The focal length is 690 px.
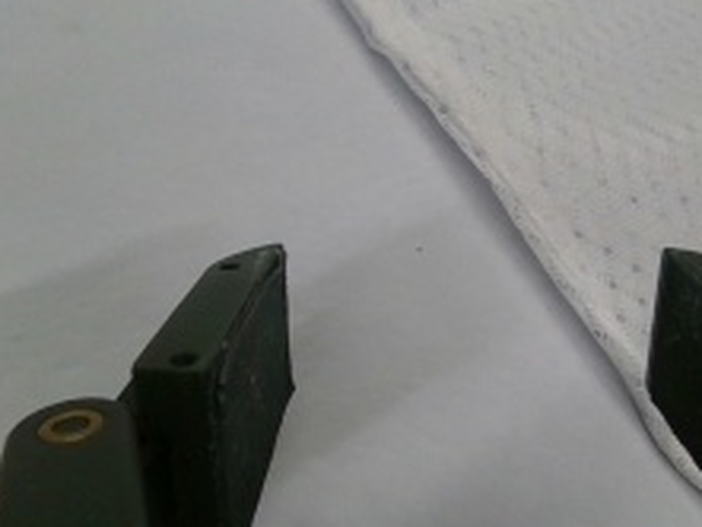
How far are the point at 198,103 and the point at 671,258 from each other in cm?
9.6

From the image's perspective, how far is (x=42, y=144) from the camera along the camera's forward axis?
13.3 centimetres

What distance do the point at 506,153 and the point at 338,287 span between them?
0.166 ft

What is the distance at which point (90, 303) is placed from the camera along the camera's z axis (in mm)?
123

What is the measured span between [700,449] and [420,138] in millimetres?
90

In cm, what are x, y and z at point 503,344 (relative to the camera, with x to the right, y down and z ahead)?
(3.1, 1.7, 13.8)

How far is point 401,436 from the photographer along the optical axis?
0.413ft

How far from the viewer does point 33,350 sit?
0.119 m

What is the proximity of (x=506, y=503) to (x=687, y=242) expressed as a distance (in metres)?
0.078

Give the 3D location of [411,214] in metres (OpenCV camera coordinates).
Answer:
(0.013, -0.010, 0.145)

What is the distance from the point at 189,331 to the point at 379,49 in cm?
10.1

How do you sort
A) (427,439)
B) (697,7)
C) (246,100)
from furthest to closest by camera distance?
(697,7), (246,100), (427,439)

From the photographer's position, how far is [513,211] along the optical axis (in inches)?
5.75

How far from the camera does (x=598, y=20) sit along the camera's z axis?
18.2 cm

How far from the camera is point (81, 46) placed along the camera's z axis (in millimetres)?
143

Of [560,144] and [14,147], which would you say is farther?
[560,144]

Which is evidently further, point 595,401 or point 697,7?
point 697,7

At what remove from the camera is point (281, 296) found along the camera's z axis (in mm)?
101

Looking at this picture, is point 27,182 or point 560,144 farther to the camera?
point 560,144

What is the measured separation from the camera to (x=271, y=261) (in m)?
0.098

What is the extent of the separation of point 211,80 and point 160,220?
3.4 cm

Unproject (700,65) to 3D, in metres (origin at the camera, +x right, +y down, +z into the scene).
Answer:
(0.097, -0.055, 0.185)

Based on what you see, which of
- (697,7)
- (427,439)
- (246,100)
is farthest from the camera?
(697,7)
